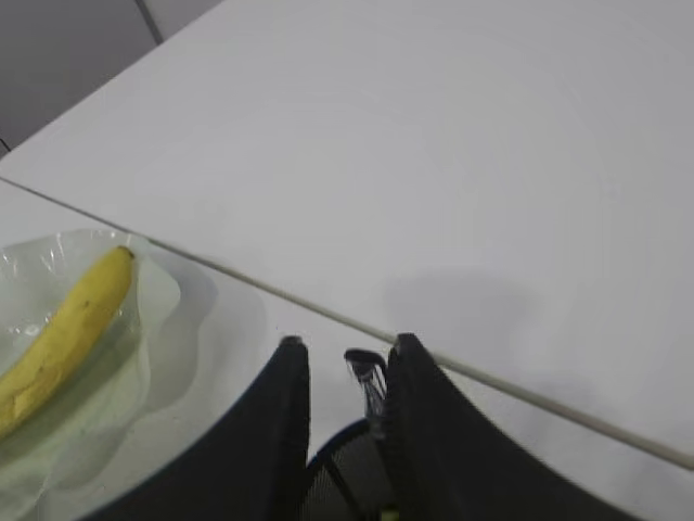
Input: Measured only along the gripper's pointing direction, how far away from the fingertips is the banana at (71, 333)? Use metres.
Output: 0.201 metres
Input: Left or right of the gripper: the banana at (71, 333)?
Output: left
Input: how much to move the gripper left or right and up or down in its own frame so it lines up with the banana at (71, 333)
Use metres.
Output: left 0.176 metres; down 0.129 metres
